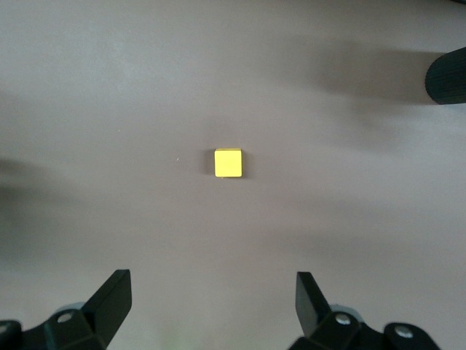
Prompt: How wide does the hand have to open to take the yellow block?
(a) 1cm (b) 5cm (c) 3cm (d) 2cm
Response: b

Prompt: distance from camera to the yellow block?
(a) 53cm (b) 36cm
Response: a

